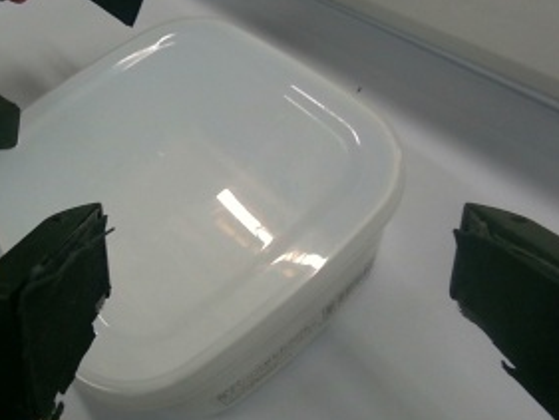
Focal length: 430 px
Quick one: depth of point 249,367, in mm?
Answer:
roughly 160 mm
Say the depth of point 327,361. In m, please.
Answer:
roughly 0.159 m
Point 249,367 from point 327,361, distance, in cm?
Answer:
roughly 2.8 cm
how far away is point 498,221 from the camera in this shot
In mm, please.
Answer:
roughly 87 mm
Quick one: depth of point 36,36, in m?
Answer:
roughly 0.296 m
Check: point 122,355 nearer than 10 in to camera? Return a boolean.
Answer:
true
